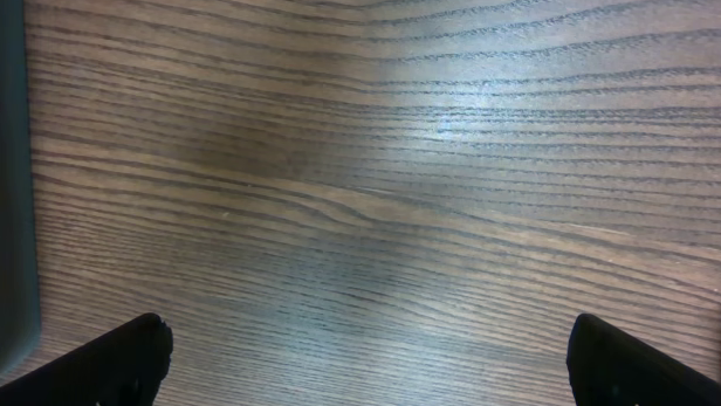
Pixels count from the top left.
I need to know: is the point at (174, 157) over 9.9 centimetres from the camera? Answer: Yes.
I need to know: is the point at (100, 318) over 40 centimetres from the camera? Answer: No.
I need to know: is the point at (426, 45) over 40 centimetres from the camera? Answer: No.
I need to know: is the point at (712, 238) over 30 centimetres from the camera? Answer: No.
